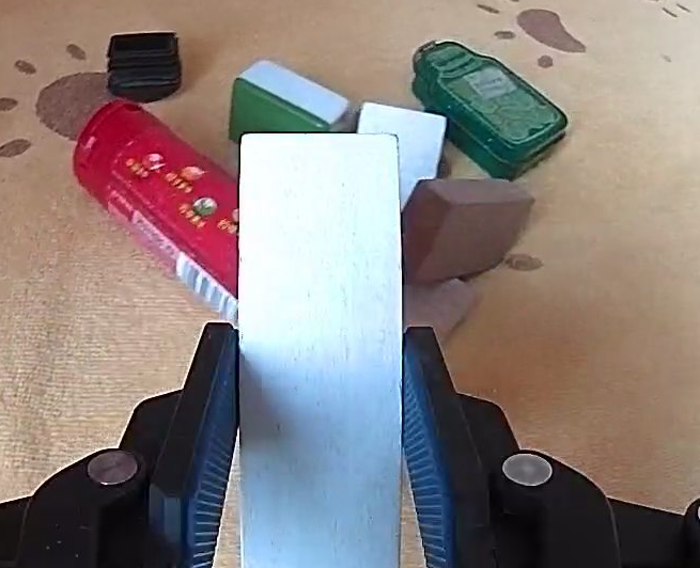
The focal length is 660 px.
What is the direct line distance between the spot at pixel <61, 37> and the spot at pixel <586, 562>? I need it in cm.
That's roughly 28.5 centimetres.
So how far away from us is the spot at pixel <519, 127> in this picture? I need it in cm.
Approximately 24.7 centimetres.
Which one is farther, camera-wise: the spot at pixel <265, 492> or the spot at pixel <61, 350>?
It would be the spot at pixel <61, 350>.
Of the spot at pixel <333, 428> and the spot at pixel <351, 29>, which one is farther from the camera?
The spot at pixel <351, 29>, I'd say.
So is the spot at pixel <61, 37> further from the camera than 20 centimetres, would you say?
Yes.
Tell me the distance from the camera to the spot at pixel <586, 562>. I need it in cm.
Its depth is about 6.6 centimetres.
